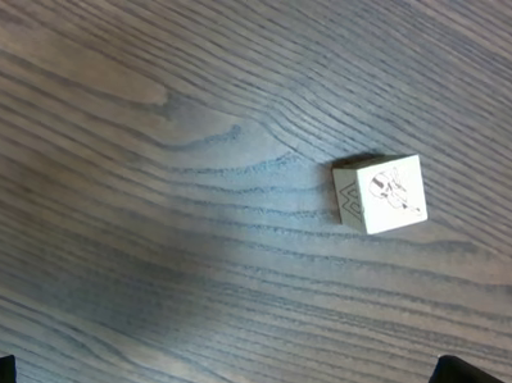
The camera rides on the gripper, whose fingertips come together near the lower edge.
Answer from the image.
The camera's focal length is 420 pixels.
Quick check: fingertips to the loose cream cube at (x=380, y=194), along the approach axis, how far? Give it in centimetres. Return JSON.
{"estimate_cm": 10.6}
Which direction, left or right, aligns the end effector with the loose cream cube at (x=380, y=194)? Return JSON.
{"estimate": "right"}
